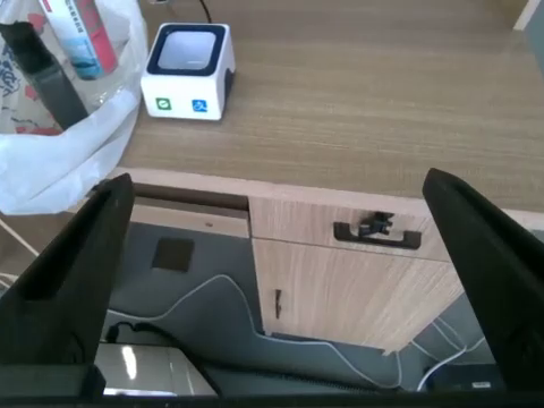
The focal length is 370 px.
Which has more distance from the camera: the point at x=455, y=39 or the bag at x=23, y=125?
The point at x=455, y=39 sits farther back.
Please compute the straight-line distance between the bag at x=23, y=125 and the point at x=396, y=83. Roughly is fine.
Looks like 48 cm.
Which is further off, the point at x=396, y=83 or the point at x=332, y=349?
Probably the point at x=332, y=349.
